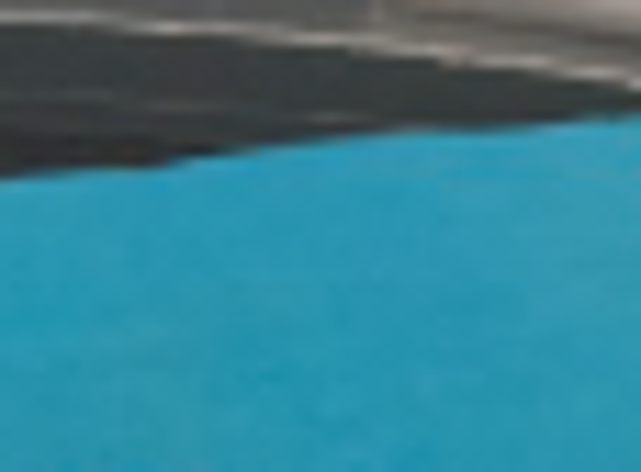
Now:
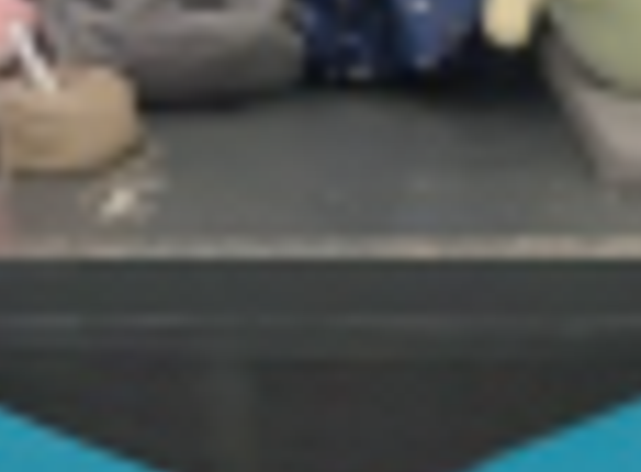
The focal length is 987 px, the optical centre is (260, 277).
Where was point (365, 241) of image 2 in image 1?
[118, 17]
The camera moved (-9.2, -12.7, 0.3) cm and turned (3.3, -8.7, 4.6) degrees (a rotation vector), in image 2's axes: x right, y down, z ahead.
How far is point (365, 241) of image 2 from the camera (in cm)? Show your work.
Match in image 1: (118, 17)
Lens distortion: too large to triangulate
Depth by eye ≈ 76.8 cm
